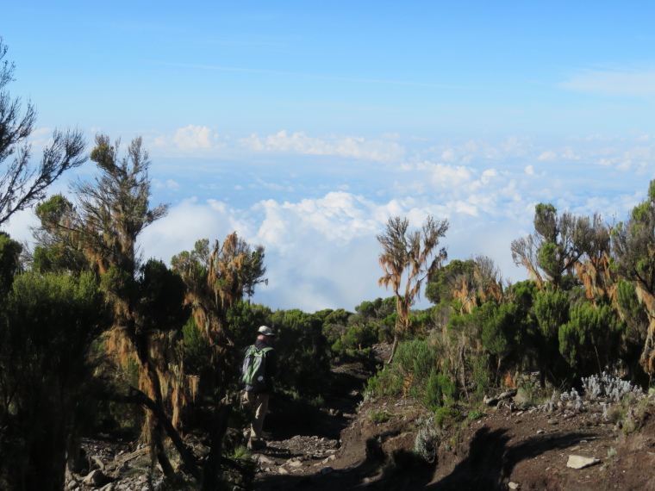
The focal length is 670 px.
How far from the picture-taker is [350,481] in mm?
9539

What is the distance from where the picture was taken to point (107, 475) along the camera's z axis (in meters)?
9.25

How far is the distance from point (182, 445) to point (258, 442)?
3.46 meters

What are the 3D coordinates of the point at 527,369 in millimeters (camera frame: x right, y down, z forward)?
(3532, 2195, 11781)

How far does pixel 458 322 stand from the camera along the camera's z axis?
12.6 m

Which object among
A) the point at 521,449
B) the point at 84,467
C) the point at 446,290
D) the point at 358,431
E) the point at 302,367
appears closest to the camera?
the point at 521,449

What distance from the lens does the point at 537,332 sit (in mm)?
11586

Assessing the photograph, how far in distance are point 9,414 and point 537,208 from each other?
72.2 ft

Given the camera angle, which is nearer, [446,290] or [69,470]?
[69,470]

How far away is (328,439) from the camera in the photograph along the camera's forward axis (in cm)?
1259

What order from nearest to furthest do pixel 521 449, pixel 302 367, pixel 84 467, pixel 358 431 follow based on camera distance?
pixel 521 449
pixel 84 467
pixel 358 431
pixel 302 367

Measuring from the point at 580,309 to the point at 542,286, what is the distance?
10.9 m

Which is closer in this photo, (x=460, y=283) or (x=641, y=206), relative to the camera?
(x=641, y=206)

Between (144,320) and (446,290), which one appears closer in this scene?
(144,320)

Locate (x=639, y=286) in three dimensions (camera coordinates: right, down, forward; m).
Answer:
(5.76, 0.76, 12.36)

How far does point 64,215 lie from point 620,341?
1106 cm

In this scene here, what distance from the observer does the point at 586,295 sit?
63.1 feet

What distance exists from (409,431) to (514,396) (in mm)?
1831

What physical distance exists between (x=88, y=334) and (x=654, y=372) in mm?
8835

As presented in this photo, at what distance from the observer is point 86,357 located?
7152 millimetres

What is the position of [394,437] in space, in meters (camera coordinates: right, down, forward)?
(1.03, 2.95, 10.27)

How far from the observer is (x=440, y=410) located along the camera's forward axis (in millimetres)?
9992

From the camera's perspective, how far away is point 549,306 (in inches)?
460
